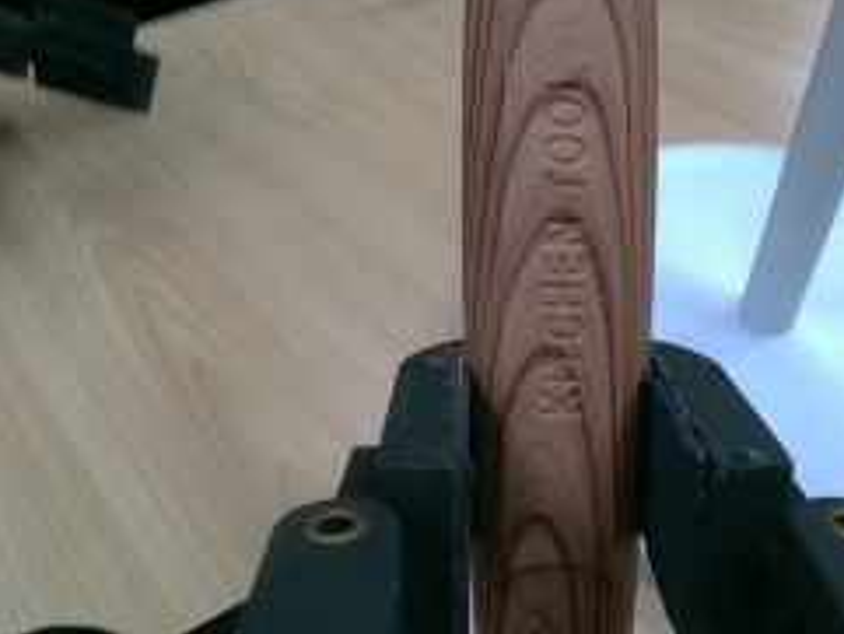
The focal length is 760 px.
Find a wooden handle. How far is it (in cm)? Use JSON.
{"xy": [558, 22], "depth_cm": 8.3}
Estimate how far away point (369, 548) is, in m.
0.07
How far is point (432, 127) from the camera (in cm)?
36.0
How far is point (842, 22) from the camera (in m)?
0.18
